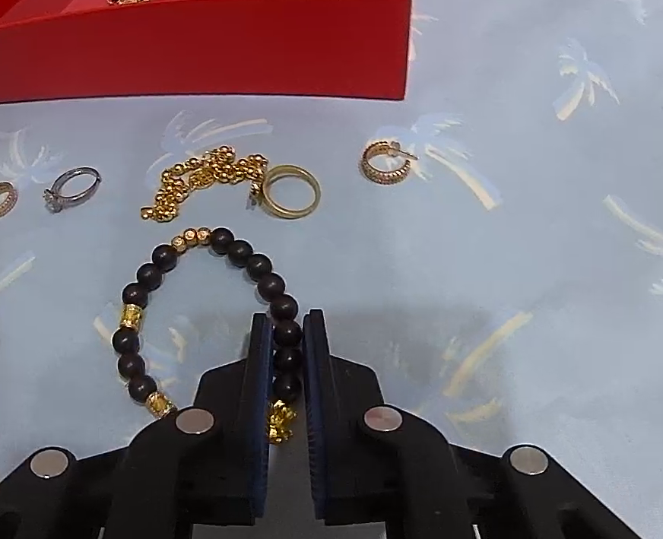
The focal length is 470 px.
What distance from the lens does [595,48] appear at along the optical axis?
7.76 inches

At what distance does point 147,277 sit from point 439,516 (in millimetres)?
111

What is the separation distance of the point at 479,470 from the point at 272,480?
0.184 ft

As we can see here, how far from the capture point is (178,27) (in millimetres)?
160

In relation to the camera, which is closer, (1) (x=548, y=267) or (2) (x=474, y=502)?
(2) (x=474, y=502)

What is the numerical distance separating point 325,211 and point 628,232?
10.9 cm

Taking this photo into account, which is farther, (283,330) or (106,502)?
(283,330)

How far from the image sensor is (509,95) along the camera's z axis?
18.4 cm

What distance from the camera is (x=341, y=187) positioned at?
6.32 inches

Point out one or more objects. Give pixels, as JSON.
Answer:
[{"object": "gold ring", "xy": [291, 191]}, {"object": "dark bead bracelet", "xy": [166, 262]}]

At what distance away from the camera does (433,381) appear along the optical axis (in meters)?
0.122

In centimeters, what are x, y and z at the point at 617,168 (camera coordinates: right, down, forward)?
(11.6, -3.6, 16.0)

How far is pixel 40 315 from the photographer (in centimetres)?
13.4

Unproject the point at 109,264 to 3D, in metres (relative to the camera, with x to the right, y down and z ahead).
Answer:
(-0.074, 0.000, 0.145)

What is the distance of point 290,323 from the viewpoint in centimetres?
12.9

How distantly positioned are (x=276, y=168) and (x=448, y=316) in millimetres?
79

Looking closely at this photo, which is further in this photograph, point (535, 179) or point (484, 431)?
point (535, 179)

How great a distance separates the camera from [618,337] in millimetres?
124
